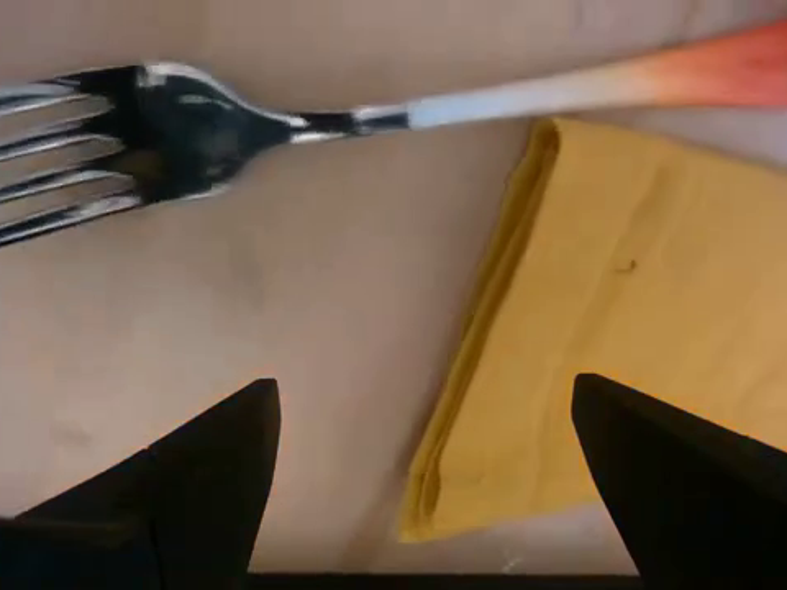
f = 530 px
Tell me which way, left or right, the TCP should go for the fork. For the fork, it's left.
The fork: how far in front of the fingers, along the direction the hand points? That'd be 0.7cm.
